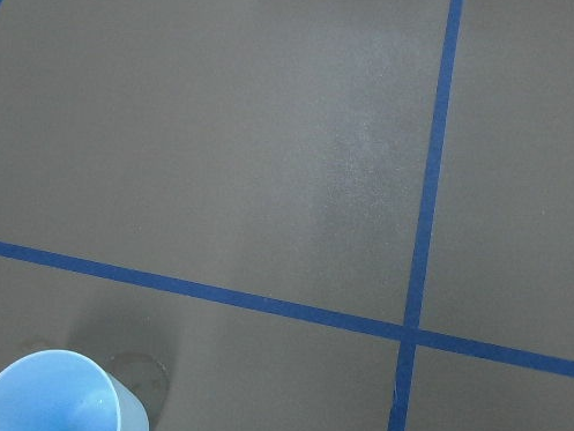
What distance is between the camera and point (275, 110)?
0.410 m

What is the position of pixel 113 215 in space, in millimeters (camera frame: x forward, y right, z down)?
(382, -125, 0)

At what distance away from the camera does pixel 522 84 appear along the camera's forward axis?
1.340 ft

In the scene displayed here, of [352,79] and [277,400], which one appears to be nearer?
[277,400]

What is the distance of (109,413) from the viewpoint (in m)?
0.326

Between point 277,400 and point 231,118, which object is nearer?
point 277,400

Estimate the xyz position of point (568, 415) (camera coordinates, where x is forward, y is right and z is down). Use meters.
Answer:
(0.319, 0.167, 0.119)

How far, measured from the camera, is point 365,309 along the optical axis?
0.349 m

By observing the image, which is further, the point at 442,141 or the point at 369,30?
the point at 369,30

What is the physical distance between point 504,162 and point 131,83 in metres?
0.291

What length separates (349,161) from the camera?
39.1 cm

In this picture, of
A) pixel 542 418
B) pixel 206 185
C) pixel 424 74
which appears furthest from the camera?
pixel 424 74

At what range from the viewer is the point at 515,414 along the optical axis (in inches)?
12.63

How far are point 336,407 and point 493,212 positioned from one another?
0.170m

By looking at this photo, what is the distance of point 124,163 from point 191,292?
4.55 inches

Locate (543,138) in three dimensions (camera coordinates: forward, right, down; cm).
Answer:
(39.1, 18.5, -5.6)

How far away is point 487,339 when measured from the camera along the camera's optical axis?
1.109 ft

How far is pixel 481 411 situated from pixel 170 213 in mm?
241

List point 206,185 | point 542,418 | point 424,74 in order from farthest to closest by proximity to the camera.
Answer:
point 424,74, point 206,185, point 542,418

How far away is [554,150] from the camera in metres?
0.387

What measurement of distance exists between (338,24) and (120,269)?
26.0 centimetres

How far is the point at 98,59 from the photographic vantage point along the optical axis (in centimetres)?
43.7

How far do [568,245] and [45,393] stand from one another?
33.9cm
